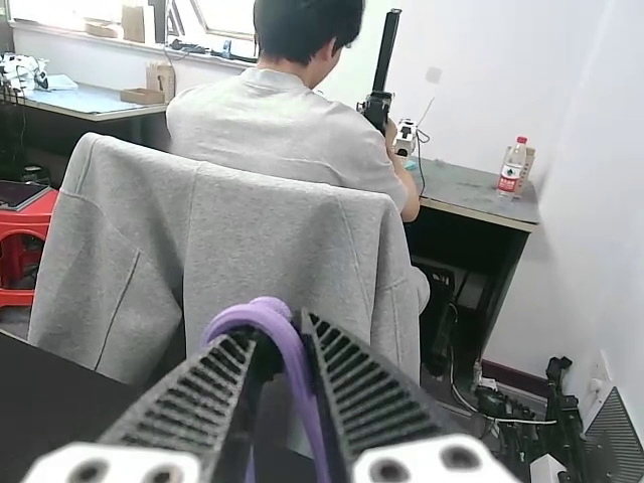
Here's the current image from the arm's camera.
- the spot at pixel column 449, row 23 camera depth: 1543 mm
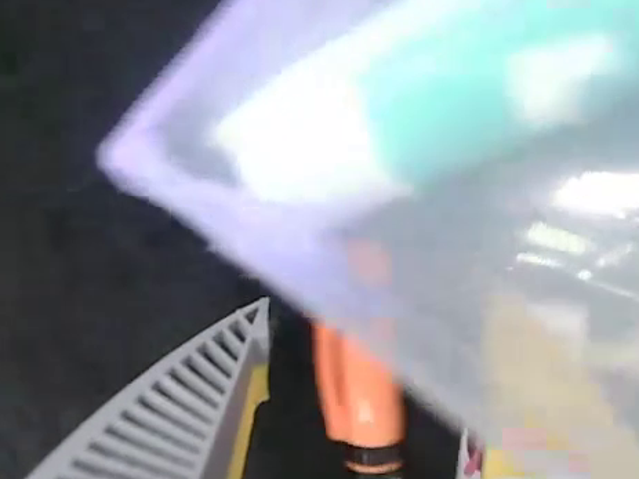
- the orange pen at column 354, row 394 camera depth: 125 mm
